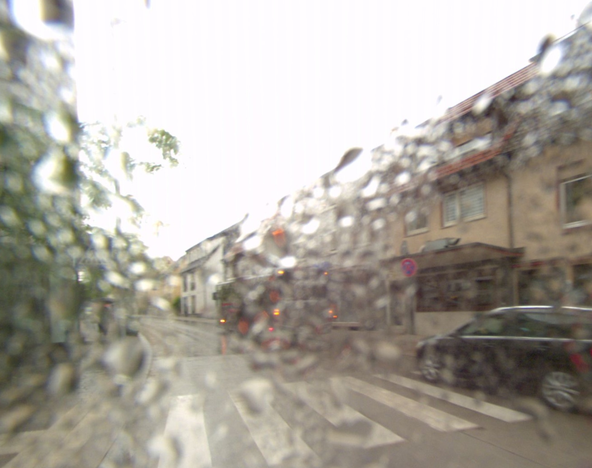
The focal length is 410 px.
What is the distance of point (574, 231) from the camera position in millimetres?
11242

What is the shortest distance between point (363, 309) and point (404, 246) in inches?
168

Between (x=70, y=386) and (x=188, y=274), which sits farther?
(x=188, y=274)

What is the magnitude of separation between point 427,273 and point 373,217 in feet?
17.6

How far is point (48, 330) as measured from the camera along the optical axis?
12.2 m

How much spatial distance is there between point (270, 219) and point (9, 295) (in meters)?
26.4

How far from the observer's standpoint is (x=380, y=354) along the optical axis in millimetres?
12850

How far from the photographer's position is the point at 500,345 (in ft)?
19.3

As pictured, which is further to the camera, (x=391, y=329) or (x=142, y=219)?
(x=391, y=329)

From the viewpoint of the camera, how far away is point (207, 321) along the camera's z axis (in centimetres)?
3917

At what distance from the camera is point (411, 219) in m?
18.5

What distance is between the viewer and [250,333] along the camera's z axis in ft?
60.5

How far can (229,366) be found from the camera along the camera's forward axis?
448 inches

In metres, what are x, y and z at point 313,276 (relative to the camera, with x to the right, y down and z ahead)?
(0.77, 1.71, 16.47)

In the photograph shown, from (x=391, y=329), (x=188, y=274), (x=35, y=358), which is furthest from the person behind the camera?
(x=188, y=274)

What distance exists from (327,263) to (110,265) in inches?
539

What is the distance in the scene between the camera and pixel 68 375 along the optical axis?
34.9 feet

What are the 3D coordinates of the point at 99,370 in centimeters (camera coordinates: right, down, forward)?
(-522, 370, 1130)

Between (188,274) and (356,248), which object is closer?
(356,248)

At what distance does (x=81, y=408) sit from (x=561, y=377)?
25.2ft

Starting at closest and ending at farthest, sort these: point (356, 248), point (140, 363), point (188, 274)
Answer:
point (140, 363) → point (356, 248) → point (188, 274)

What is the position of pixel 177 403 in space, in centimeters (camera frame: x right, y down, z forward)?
(-213, 306, 733)

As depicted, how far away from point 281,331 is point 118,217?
25.3ft
